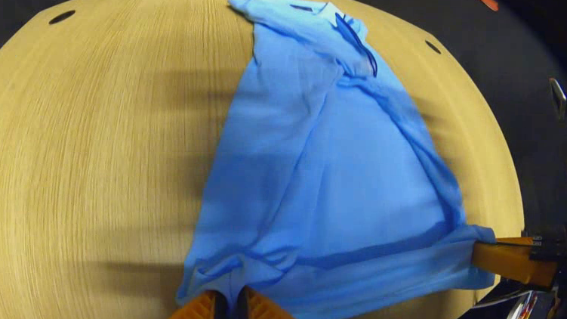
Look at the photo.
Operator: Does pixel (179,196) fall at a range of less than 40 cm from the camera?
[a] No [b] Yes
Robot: b
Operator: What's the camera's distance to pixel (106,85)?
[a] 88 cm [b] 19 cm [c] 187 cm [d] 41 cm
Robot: b
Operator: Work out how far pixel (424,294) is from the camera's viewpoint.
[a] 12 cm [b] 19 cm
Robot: b
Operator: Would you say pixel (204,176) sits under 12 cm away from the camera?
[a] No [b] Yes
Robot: a
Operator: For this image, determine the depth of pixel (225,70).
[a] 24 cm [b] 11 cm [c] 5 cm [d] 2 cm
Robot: a
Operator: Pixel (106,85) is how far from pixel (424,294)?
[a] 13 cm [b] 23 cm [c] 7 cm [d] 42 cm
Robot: d
